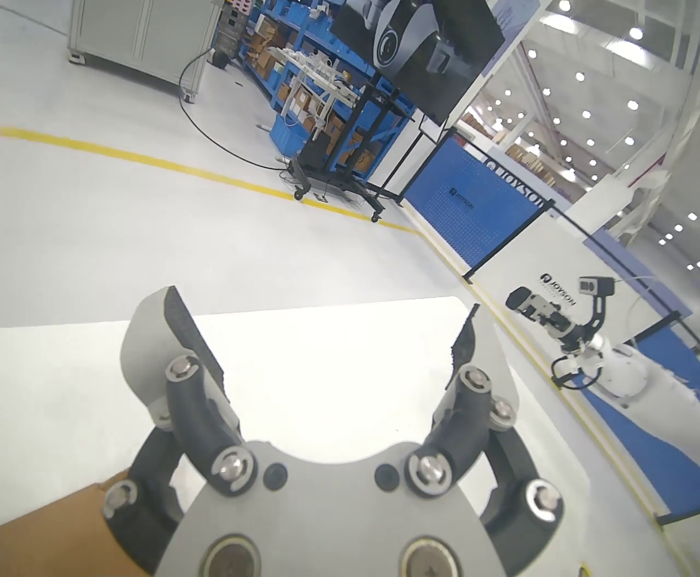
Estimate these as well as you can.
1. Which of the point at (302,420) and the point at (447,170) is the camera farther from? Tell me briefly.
Farther: the point at (447,170)
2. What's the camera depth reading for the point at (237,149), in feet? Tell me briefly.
Around 7.1 ft.
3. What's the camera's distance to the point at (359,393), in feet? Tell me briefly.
1.2 ft or so.
